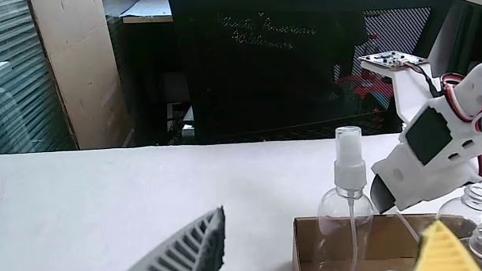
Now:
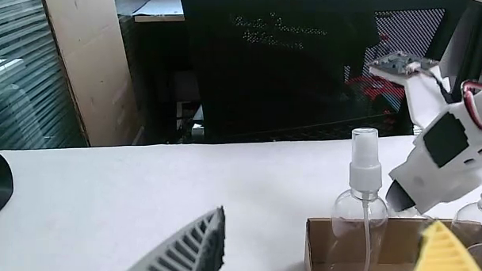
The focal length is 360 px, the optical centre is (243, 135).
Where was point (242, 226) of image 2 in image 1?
[233, 226]
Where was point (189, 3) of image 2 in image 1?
[176, 4]
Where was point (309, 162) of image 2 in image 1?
[299, 161]
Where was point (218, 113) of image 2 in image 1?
[208, 114]
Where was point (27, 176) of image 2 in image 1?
[14, 180]
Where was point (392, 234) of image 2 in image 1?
[378, 231]
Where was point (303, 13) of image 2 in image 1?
[291, 12]
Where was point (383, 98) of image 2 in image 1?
[372, 97]
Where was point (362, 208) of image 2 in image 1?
[348, 205]
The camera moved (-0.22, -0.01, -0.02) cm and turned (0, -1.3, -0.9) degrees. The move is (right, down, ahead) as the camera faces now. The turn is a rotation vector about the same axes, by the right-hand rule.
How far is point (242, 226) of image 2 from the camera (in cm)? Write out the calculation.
Same point in image 1: (233, 226)
Lens distortion: small
Without the rotation = (233, 226) rotated by (0, 1.3, 0.9) degrees = (240, 226)
Parallax in x = 240 - 242 = -2 px, too small to triangulate
Depth by eye ≈ 38.0 cm
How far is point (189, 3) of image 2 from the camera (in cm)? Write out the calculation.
Same point in image 1: (176, 4)
Lens distortion: small
Without the rotation = (176, 4) rotated by (0, 1.3, 0.9) degrees = (186, 4)
Parallax in x = 186 - 189 = -3 px, too small to triangulate
Depth by eye ≈ 54.0 cm
